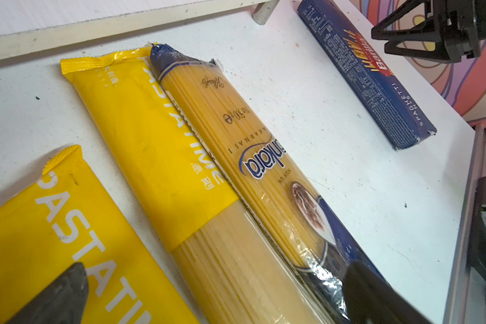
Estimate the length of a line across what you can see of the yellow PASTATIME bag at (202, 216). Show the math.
Actual size ≈ 6.0 cm
Opposite edges: (163, 242), (236, 194)
Size in pixels = √((236 − 163)² + (242 − 194)²) = 87 px
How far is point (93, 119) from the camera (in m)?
0.200
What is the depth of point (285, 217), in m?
0.197
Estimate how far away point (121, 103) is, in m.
0.195
